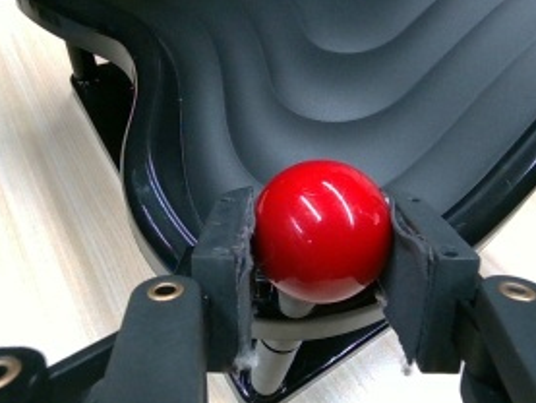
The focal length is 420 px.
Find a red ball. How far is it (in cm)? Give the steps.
Position in the image: (322, 208)
Endpoints: (322, 161), (322, 303)
Span in the image = 303 - 161 = 142 px
Actual span ≈ 3.1 cm
Distance = focal length × actual span / span in the image = 420 × 3.1 / 142 = 9.2 cm
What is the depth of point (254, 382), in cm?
18.2
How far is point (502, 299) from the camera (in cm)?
6.7
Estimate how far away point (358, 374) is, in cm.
21.8
